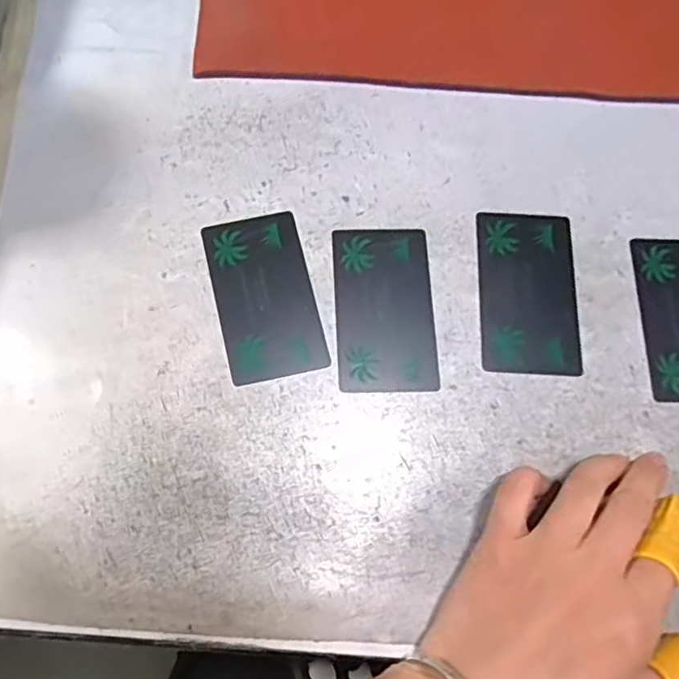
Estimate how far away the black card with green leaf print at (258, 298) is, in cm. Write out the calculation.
Edges: (250, 218), (284, 377)
Actual size ~ 8.2 cm
Size in the image = sqrt((284 - 250)**2 + (377 - 218)**2) = 163 px
Focal length ~ 630 px
Distance = focal length * actual size / size in the image = 630 * 8.2 / 163 = 31.7 cm
